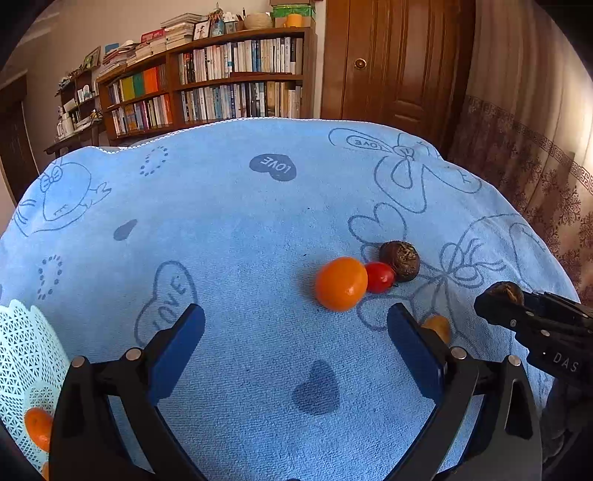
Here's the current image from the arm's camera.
The orange at pixel <340, 283> — how wide is it in reality? Measure in centimetres. Answer: 3.8cm.
The bookshelf at pixel <174, 89> from the red tomato at pixel <381, 276>, distance? Measure in centimetres. Answer: 151.2cm.
